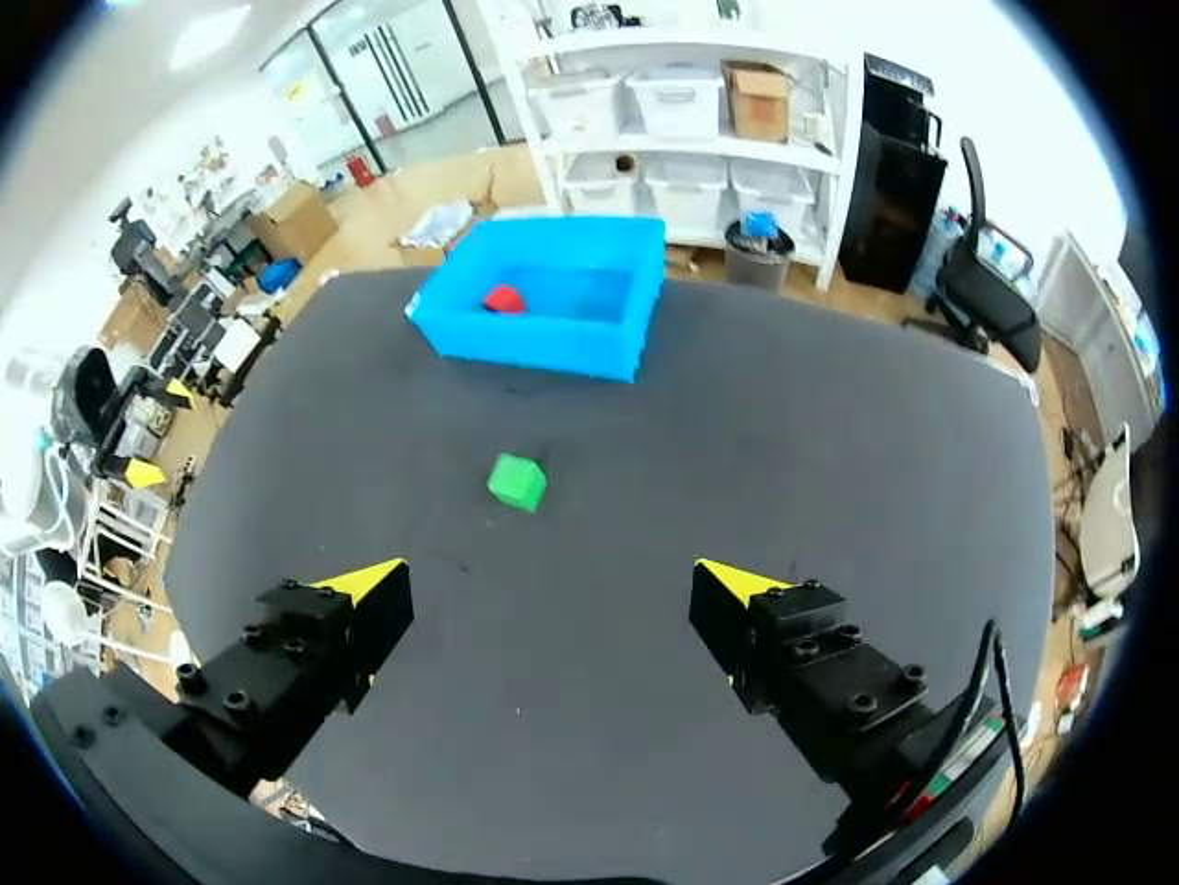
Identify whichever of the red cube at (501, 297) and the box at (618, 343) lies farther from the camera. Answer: It would be the red cube.
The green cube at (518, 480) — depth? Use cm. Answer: Roughly 28.1 centimetres from the viewpoint.
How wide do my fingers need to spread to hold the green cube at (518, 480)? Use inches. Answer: Maybe 1.6 inches.
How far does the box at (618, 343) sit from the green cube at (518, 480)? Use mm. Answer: Around 128 millimetres.
